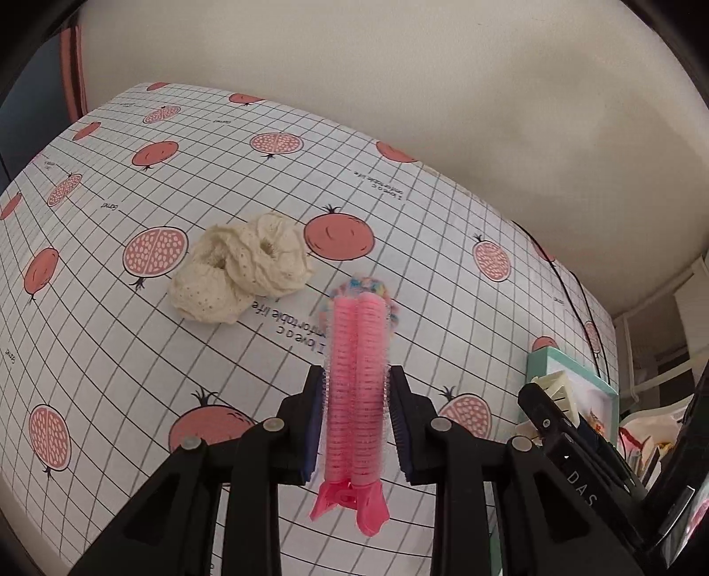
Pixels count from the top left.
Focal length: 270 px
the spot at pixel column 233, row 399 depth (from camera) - 17.4 cm
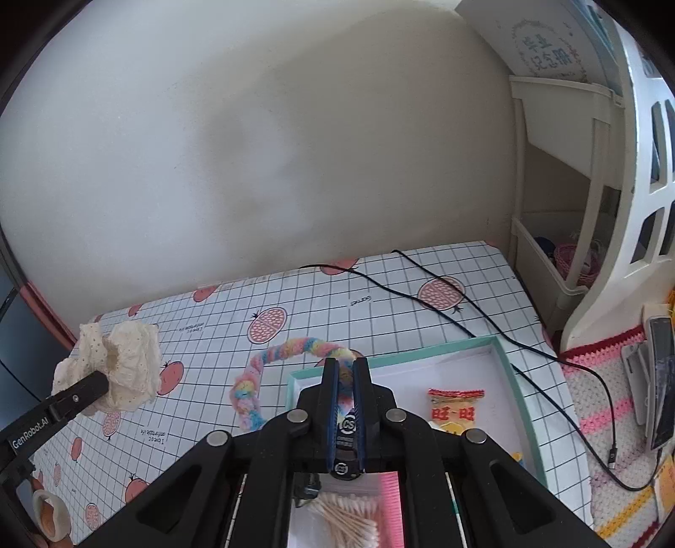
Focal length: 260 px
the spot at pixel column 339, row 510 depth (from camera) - 16.1 cm
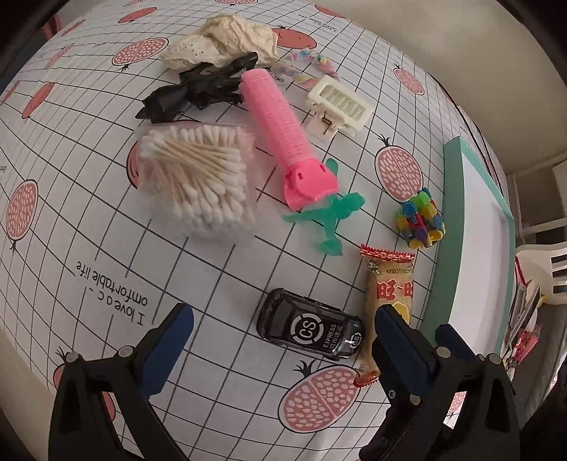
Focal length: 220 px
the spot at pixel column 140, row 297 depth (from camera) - 11.6 cm
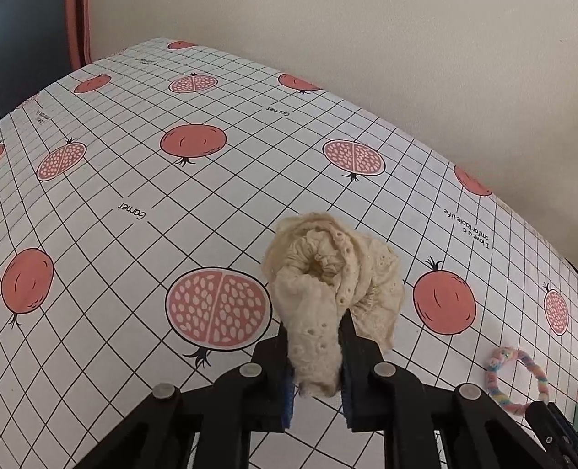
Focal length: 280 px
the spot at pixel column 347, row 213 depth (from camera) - 24.7 cm
